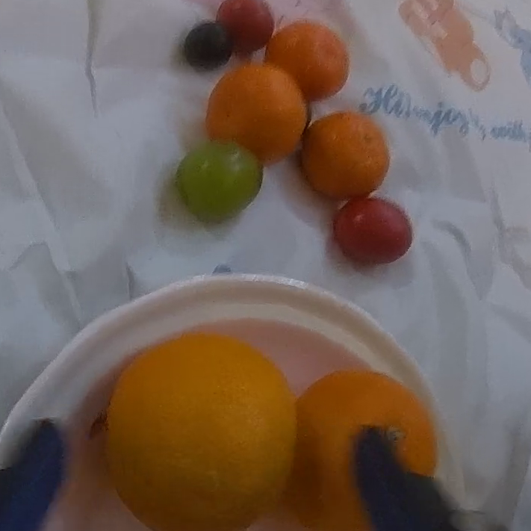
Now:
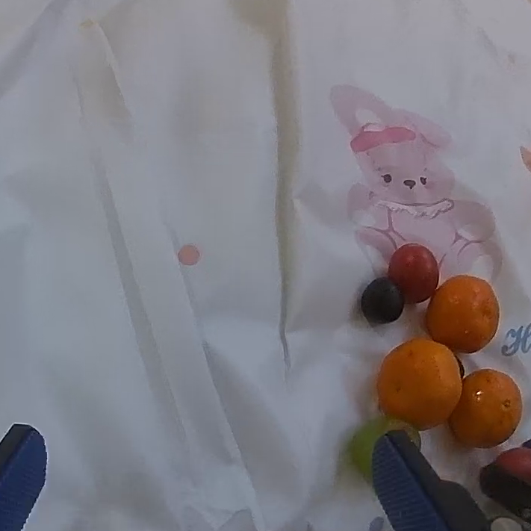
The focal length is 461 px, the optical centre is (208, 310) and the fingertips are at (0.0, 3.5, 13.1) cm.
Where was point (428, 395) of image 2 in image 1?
[263, 111]
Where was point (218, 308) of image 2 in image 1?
[15, 47]
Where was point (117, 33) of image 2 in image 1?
out of view
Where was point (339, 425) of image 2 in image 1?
[160, 156]
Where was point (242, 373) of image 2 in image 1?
[37, 100]
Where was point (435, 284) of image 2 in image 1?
[271, 31]
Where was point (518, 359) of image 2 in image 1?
[379, 118]
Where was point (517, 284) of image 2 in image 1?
[372, 49]
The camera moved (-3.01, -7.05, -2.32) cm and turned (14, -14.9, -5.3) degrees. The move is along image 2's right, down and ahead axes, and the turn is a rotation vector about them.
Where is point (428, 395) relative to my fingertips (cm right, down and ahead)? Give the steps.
In image 1: (263, 111)
Lens distortion: too large to triangulate
Depth: about 19.6 cm
Right of the camera: about 10.3 cm
Down from the camera: about 4.0 cm
From the fingertips = (right, down, depth) - fingertips = (10.3, 4.0, 19.6) - (0.0, 3.5, 13.1) = (10.3, 0.5, 6.5) cm
Between the fingers? no
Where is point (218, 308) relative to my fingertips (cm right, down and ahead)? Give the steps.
In image 1: (15, 47)
Lens distortion: too large to triangulate
Depth: about 21.1 cm
Right of the camera = (x - centre x) * depth / focal length = (218 - 208) * 21.1 / 461 = 0.5 cm
Down from the camera = (y - centre y) * depth / focal length = (308 - 310) * 21.1 / 461 = -0.1 cm
From the fingertips = (right, down, depth) - fingertips = (0.5, -0.1, 21.1) - (0.0, 3.5, 13.1) = (0.5, -3.6, 8.0) cm
Between the fingers? no
